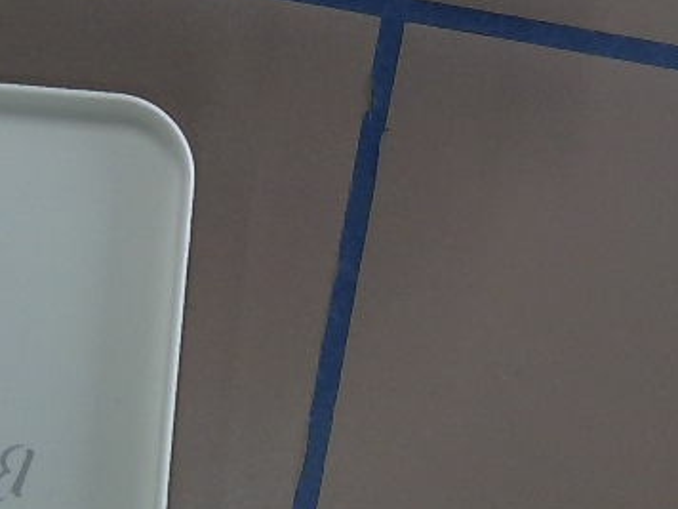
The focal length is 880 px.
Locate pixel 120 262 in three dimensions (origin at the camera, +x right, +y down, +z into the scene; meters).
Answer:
(-0.092, 0.003, 0.366)

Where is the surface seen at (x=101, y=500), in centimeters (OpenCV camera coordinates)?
(-10.1, 10.4, 36.9)

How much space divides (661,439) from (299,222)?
0.595ft

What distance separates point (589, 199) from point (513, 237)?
36 millimetres

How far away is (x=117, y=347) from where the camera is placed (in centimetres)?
36.7

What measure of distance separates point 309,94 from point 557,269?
12.9cm

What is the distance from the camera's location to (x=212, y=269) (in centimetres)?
37.0

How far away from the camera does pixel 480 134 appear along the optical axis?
0.377 meters

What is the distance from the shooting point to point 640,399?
1.263 feet

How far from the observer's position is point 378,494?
37.8 cm

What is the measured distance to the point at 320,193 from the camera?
1.223 ft

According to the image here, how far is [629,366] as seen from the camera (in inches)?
15.13

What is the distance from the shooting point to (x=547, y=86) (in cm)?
37.9

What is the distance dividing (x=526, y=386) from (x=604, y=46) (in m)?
0.148

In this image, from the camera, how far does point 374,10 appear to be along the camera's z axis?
37.3 cm

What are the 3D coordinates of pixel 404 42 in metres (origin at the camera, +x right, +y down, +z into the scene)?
(0.028, -0.089, 0.374)

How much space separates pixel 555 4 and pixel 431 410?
180 millimetres

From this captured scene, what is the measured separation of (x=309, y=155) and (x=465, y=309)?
0.307ft
